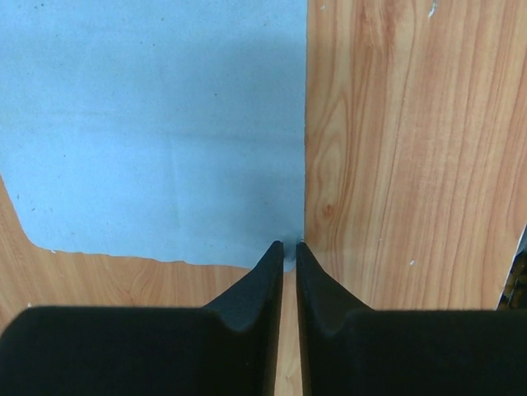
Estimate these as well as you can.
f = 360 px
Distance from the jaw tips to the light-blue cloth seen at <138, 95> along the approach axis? Around 3.3 cm forward.
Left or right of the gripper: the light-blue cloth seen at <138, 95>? Easy: left.
